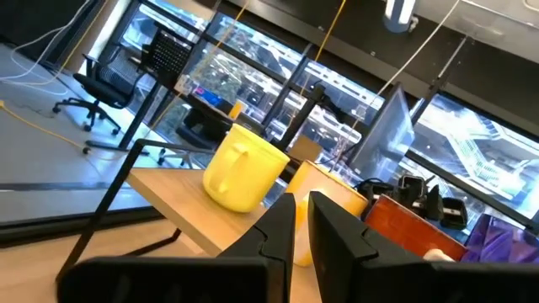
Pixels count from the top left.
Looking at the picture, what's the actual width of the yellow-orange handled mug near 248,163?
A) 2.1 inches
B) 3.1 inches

B

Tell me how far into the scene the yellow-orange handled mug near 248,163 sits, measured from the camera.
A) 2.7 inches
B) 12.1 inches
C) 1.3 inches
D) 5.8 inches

B

